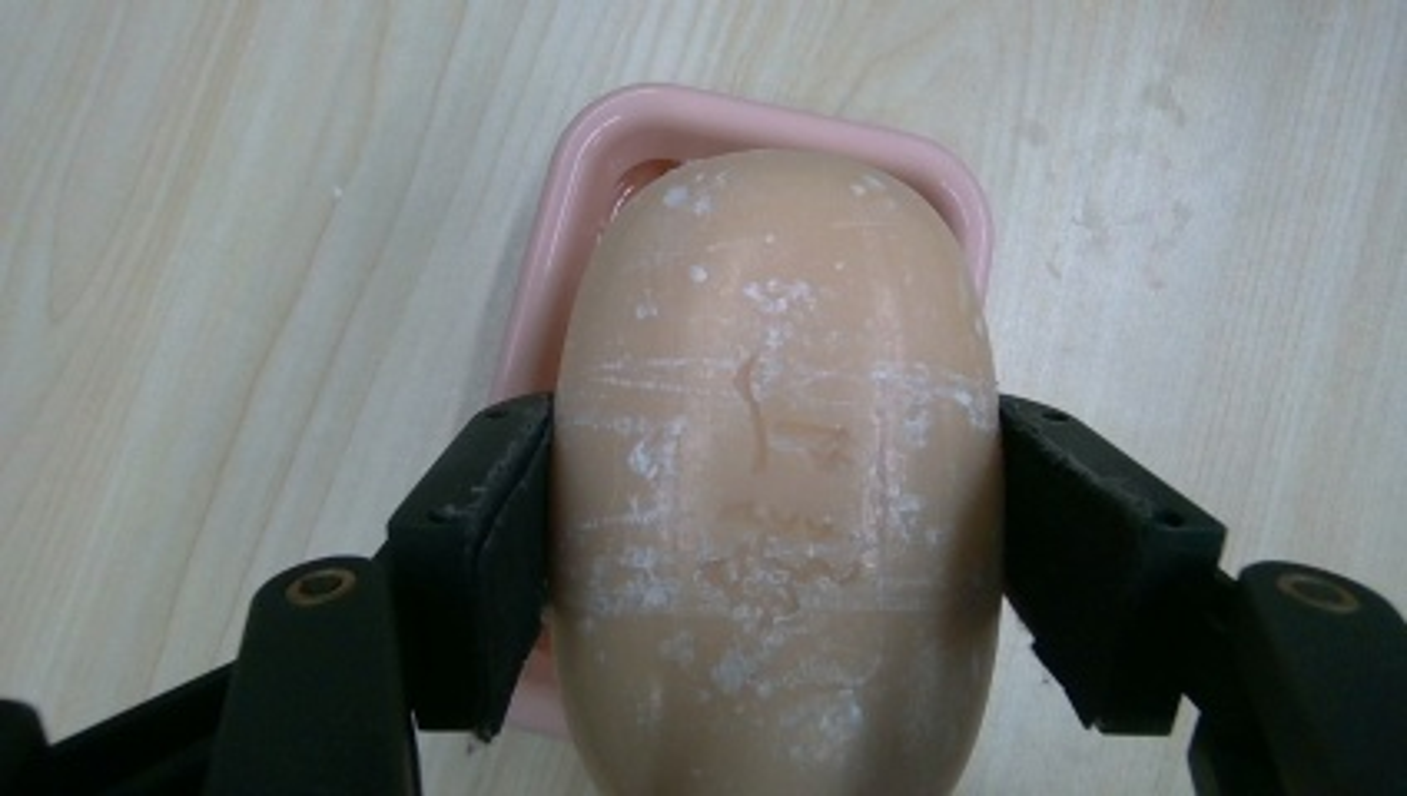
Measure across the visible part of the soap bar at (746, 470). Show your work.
Physical size ≈ 5.2 cm
Edge pixels: (552, 470), (1000, 470)
Size in the image = 1000 − 552 = 448 px
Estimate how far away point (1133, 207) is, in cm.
16.7
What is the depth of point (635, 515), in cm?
7.6
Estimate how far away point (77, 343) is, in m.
0.17
